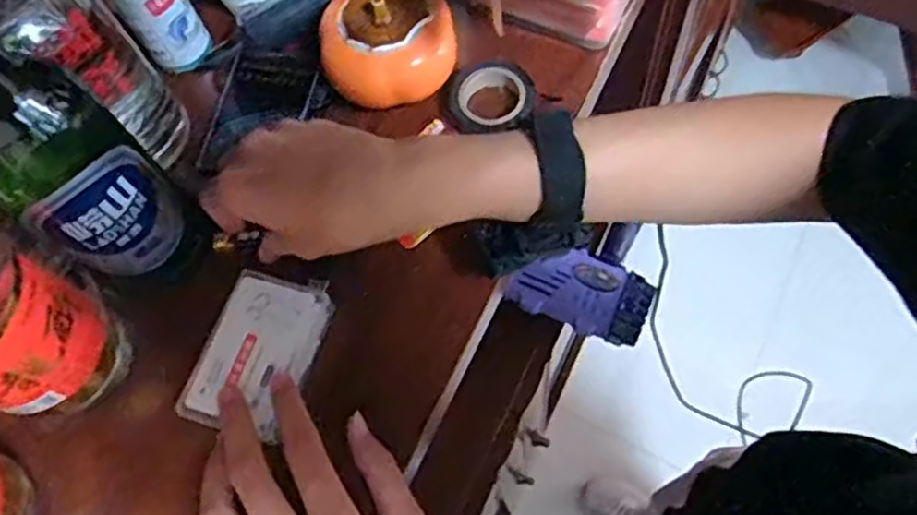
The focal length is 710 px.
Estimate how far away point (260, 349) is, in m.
0.385
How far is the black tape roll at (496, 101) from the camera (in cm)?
47.7
